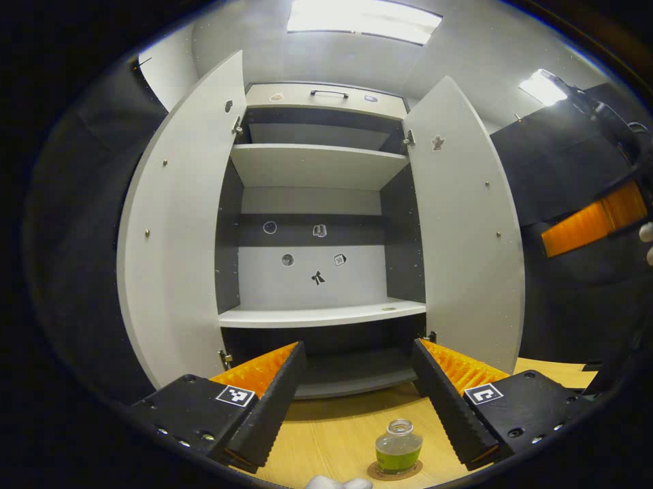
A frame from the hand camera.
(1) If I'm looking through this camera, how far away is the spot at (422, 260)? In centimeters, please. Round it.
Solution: Roughly 48cm.
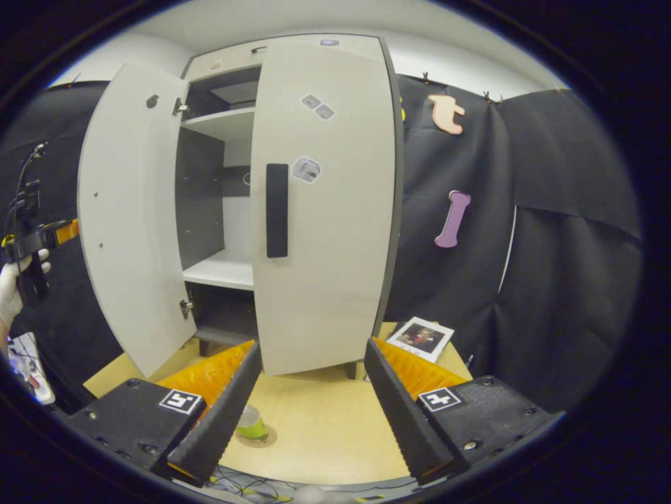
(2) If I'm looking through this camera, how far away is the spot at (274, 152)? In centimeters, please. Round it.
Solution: Roughly 31cm.
